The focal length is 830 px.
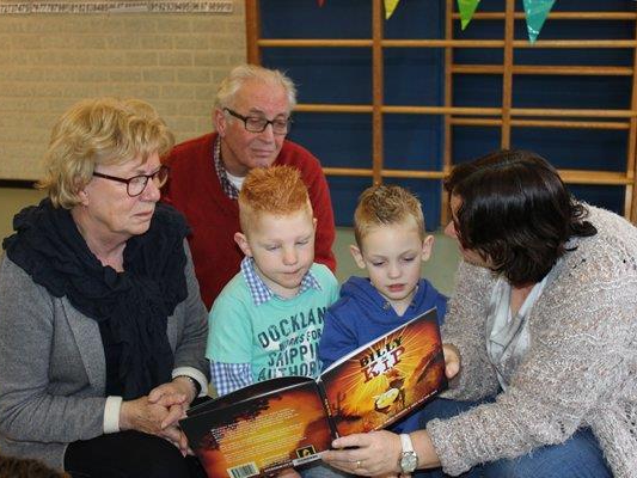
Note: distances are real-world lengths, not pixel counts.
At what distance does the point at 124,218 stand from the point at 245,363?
0.46 m

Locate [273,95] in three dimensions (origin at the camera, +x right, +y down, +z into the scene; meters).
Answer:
(-0.15, -0.48, 2.76)

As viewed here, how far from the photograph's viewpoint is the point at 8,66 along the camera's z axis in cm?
672

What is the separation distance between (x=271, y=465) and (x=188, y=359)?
50 centimetres

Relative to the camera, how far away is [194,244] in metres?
2.78

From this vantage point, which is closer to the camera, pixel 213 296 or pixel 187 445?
pixel 187 445

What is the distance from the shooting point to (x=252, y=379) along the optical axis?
2.10 metres

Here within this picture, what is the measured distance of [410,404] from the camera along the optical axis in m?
1.96

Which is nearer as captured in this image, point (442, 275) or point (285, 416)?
point (285, 416)

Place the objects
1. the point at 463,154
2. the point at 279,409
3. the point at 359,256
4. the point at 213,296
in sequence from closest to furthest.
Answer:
the point at 279,409 < the point at 359,256 < the point at 213,296 < the point at 463,154

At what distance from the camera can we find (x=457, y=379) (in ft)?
7.24

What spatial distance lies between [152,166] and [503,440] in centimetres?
104

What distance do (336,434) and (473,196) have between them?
0.61 metres

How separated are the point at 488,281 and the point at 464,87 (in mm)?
3646

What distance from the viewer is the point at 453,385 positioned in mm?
2221

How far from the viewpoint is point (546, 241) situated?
5.86ft

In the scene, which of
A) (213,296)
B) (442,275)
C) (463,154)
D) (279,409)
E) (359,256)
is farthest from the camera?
(463,154)

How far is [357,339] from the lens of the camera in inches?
82.8

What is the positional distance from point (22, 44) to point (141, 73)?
1.10m

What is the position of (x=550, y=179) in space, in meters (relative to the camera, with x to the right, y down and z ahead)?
(0.50, -0.13, 1.77)

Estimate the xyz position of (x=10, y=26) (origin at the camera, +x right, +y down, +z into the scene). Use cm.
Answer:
(-245, -169, 662)

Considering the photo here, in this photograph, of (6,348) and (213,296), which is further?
(213,296)

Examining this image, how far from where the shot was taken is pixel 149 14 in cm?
618
